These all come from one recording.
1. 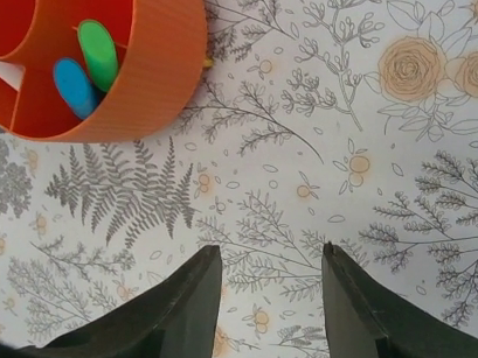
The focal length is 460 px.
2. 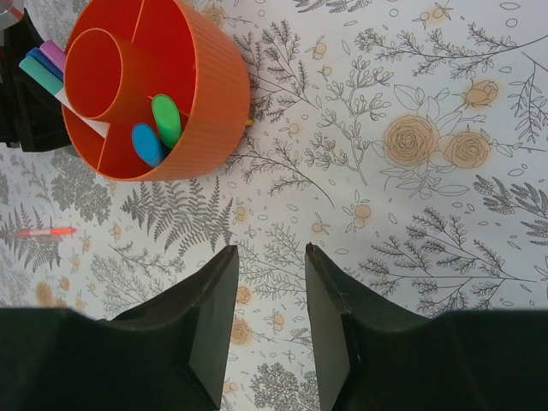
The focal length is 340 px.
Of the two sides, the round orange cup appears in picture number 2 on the left.
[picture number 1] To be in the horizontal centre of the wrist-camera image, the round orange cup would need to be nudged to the right.
